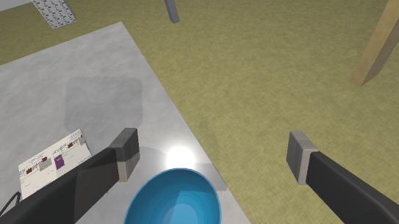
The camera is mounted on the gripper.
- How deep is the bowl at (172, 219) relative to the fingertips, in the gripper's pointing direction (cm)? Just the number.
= 17.9
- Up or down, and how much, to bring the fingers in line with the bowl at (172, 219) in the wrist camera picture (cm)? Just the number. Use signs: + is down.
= 27.7
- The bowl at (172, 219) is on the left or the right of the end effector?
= left
